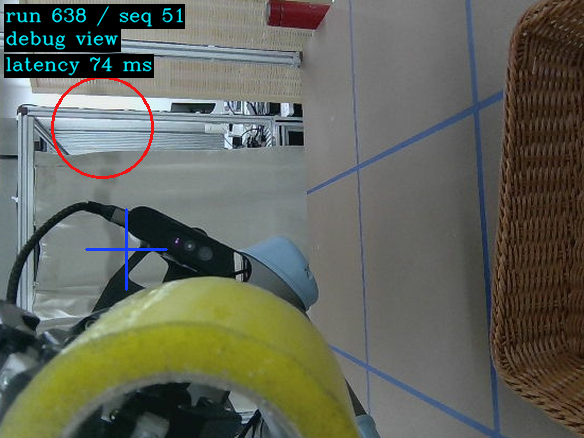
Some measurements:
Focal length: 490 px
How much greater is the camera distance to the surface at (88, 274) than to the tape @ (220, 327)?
162.6cm
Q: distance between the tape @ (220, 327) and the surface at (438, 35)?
68.4cm
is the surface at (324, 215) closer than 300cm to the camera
yes
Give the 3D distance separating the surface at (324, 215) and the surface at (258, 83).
86.1cm
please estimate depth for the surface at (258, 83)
188.9cm
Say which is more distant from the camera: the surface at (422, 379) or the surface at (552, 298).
the surface at (422, 379)
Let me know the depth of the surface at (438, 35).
69.0cm
